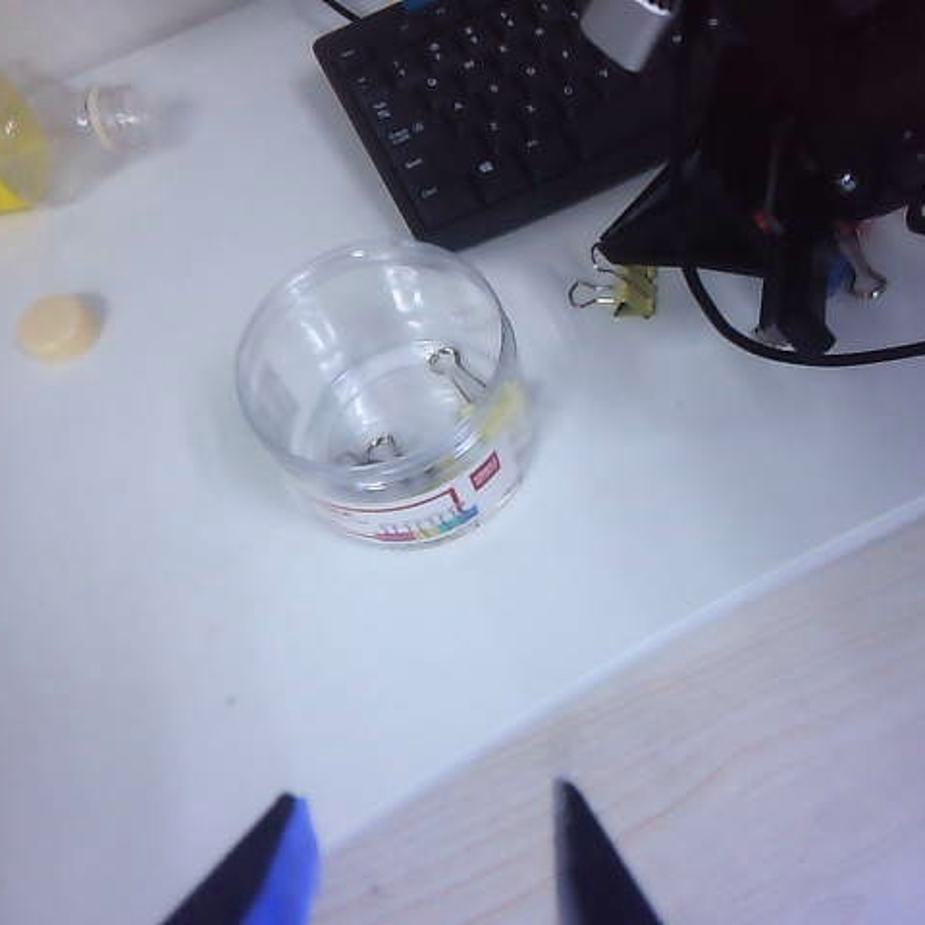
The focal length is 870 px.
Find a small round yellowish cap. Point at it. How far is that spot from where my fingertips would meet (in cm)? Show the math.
Where the fingertips would meet: at (431, 815), depth ≈ 9.5 cm
Small round yellowish cap: at (58, 328), depth ≈ 40.8 cm
Ahead = object depth - fingertip depth = 40.8 - 9.5 = 31.3 cm
Right of the fingertips ≈ -20.3 cm
Down from the fingertips ≈ -10.1 cm
Straight-line distance = √(ahead² + right² + down²) = √(31.3² + (-20.3)² + (-10.1)²) = 38.6 cm
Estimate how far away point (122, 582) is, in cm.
35.4
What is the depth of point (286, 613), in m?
0.338
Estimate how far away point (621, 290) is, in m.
0.375
